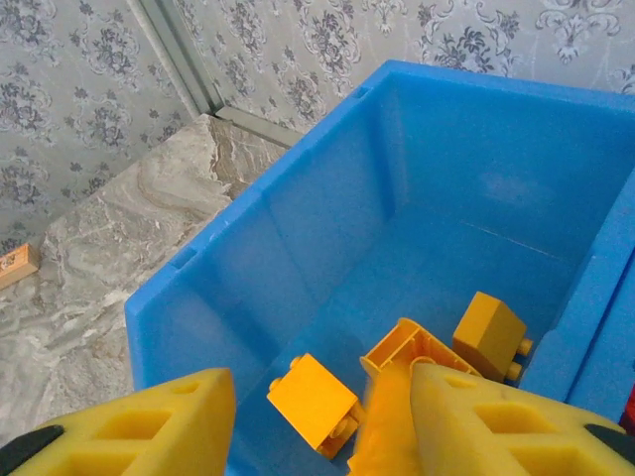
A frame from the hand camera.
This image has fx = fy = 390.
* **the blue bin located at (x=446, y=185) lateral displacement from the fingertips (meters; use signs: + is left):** -0.088
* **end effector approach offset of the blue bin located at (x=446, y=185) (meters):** 0.187
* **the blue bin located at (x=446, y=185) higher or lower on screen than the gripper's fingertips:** higher
